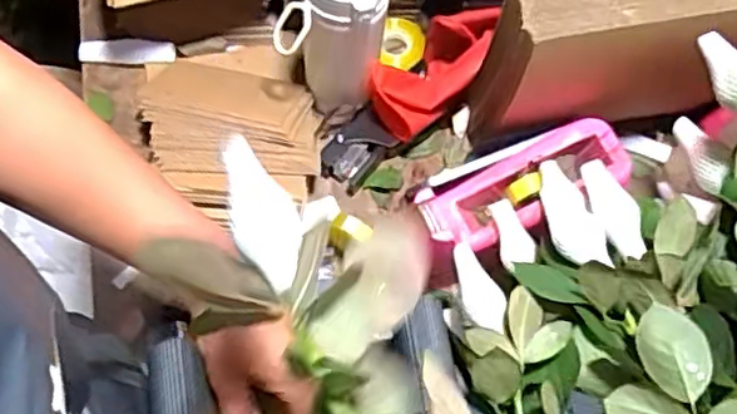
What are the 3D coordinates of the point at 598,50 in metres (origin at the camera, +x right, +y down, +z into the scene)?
(0.179, -0.121, 0.585)

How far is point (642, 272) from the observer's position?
0.518 metres

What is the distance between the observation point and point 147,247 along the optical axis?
0.486 metres

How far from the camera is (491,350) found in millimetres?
505

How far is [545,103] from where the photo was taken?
2.203ft

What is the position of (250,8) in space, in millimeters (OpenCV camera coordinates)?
(-115, -194, 733)

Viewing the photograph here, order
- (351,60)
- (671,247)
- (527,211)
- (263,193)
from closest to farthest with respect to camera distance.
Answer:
(263,193), (671,247), (527,211), (351,60)

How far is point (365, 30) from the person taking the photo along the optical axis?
712mm

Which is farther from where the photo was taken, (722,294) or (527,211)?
(527,211)

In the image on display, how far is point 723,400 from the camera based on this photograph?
463 mm

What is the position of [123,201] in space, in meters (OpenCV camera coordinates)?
(-0.157, -0.004, 0.483)

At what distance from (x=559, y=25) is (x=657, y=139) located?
0.831 feet

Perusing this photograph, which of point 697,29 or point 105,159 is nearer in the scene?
point 105,159

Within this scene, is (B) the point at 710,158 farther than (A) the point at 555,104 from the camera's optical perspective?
No

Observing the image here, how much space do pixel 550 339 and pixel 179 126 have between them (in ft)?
1.230

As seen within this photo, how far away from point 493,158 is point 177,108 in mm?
291

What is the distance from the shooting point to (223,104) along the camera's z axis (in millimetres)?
693

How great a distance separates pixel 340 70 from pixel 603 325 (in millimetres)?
369

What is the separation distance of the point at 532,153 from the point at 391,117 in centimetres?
13.9

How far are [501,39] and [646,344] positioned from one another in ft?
0.835

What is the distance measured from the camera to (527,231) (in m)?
0.626

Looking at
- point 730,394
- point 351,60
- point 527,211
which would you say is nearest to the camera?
point 730,394

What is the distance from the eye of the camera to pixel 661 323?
493mm
